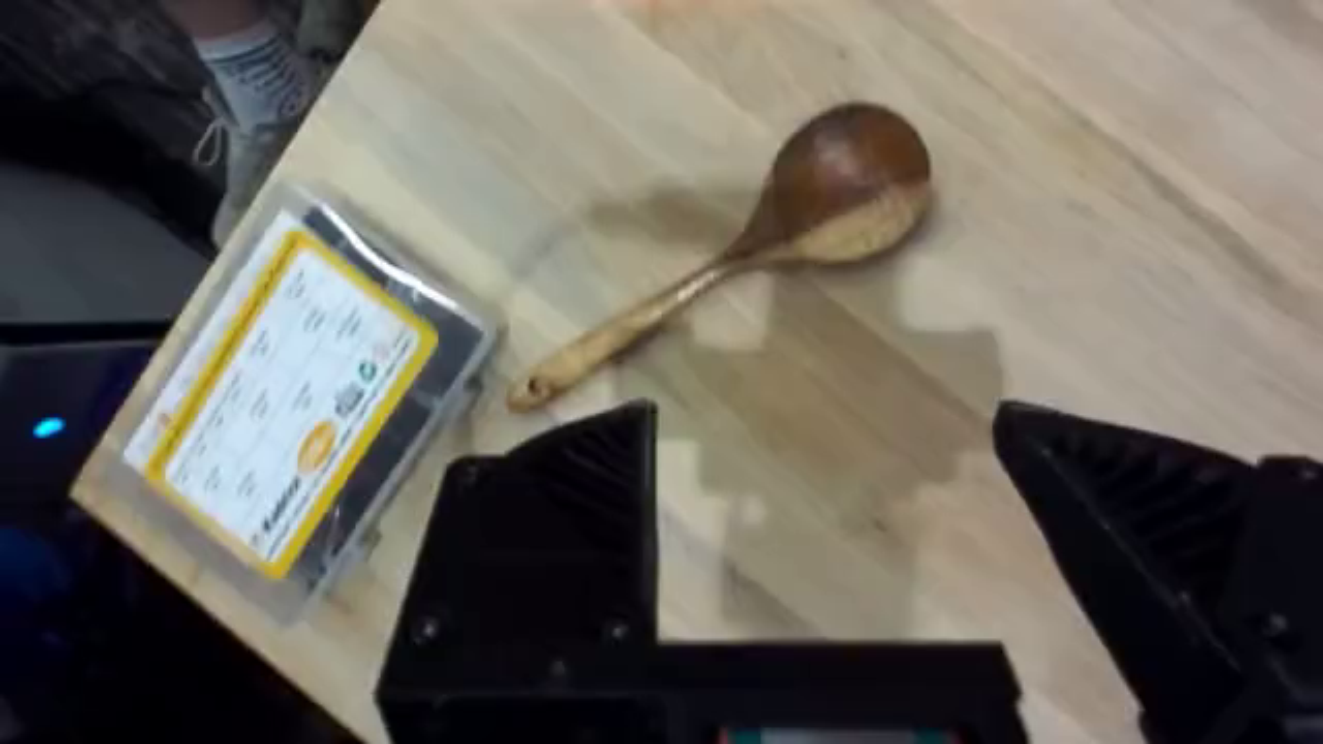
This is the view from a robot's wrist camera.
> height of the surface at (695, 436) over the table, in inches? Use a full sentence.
Relative to the table, the height of the surface at (695, 436) is 0.0 inches.
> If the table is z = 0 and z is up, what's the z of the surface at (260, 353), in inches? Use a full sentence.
Measured up from the table, the surface at (260, 353) is at 1.2 inches.
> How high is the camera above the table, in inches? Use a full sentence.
The camera is 15.5 inches above the table.
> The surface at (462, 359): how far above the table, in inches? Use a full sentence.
Measured up from the table, the surface at (462, 359) is at 1.3 inches.
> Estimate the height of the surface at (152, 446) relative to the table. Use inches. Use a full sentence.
Relative to the table, the height of the surface at (152, 446) is 1.1 inches.
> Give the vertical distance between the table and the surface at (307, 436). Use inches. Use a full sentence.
Measured up from the table, the surface at (307, 436) is at 1.4 inches.
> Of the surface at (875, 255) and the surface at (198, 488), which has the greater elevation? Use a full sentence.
Of the surface at (875, 255) and the surface at (198, 488), the surface at (198, 488) is higher.
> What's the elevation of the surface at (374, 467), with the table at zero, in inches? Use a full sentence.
The surface at (374, 467) is 1.4 inches above the table.
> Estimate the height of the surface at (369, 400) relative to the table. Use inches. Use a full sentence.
The surface at (369, 400) is 1.4 inches above the table.
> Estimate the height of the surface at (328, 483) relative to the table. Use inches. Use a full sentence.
Measured up from the table, the surface at (328, 483) is at 1.4 inches.
